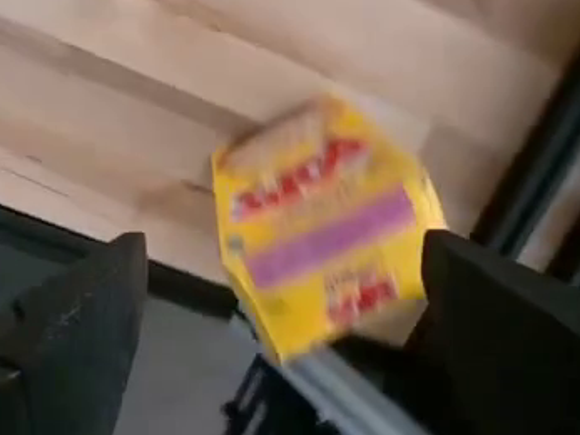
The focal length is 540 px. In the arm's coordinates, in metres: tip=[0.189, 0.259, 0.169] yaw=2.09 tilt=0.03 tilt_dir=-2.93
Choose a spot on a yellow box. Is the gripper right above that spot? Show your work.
Yellow box: at (326, 203)
Spot straight below the gripper: (255, 82)
Gap right in the picture ≈ 0.022 m
Gap up in the picture ≈ -0.023 m
Picture right, in the arm's axes = (cos(yaw), sin(yaw)) = (cos(2.09), sin(2.09)) = (-0.496, 0.868)
Picture up, in the arm's axes = (-sin(yaw), cos(yaw)) = (-0.868, -0.496)
Move = gap right × picture right + gap up × picture up = 0.022 × (-0.496, 0.868) + (-0.023) × (-0.868, -0.496) = (0.009, 0.031) m
New position = tip + move = (0.189, 0.259) + (0.009, 0.031) = (0.198, 0.290) m
Distance to move = √(0.009² + 0.031²) = 0.032 m
Lined up (within 0.02 m)? 0.032 ≥ 0.02, so no
